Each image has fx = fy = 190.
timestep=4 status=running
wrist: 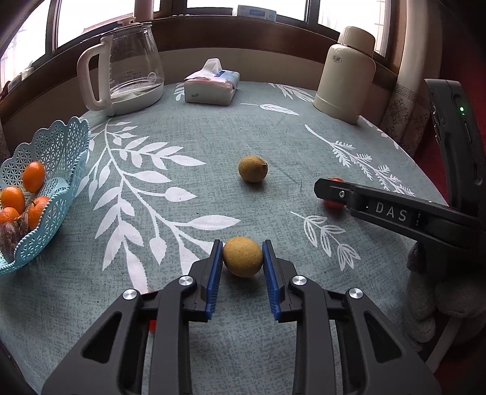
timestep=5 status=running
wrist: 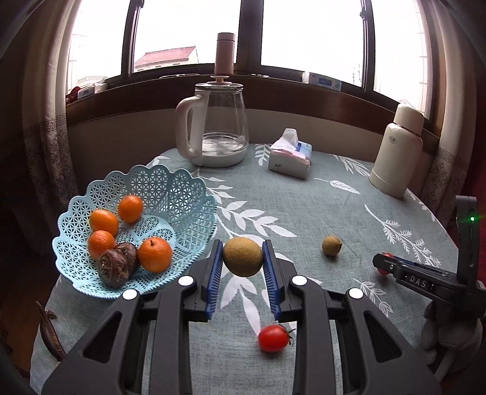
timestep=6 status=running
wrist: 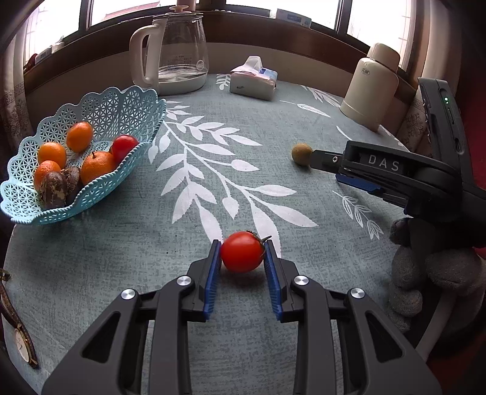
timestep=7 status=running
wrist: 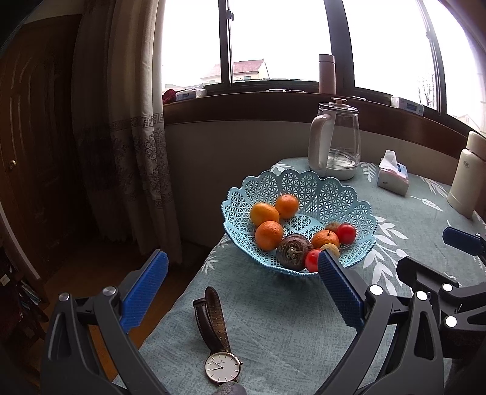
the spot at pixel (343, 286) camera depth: 3 inches
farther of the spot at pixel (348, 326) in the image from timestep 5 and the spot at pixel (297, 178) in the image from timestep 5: The spot at pixel (297, 178) in the image from timestep 5
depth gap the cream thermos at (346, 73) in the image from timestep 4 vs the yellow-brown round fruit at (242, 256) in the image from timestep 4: 7 inches
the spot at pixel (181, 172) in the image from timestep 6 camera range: 7 inches
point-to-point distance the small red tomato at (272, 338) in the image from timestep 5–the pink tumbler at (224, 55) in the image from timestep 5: 27 inches
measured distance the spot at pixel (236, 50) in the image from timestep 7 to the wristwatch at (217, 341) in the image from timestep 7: 40 inches
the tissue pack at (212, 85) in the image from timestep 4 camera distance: 12 inches
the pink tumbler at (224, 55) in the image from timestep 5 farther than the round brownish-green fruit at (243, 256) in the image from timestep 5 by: 15 inches
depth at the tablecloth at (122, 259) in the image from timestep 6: 4 inches
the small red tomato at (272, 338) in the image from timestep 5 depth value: 5 inches
